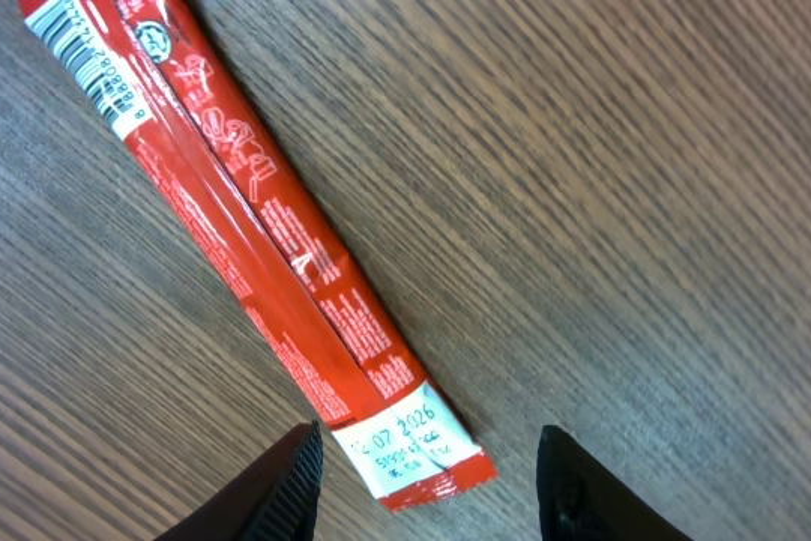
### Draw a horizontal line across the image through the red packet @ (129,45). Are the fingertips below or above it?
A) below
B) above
A

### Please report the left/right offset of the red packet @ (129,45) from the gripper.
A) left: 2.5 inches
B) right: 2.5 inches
A

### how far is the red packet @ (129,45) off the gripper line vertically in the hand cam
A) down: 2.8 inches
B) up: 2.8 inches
B

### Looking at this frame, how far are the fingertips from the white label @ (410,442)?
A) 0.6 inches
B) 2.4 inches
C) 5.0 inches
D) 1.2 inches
D

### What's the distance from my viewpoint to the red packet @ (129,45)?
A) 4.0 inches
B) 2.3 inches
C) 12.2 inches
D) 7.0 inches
A

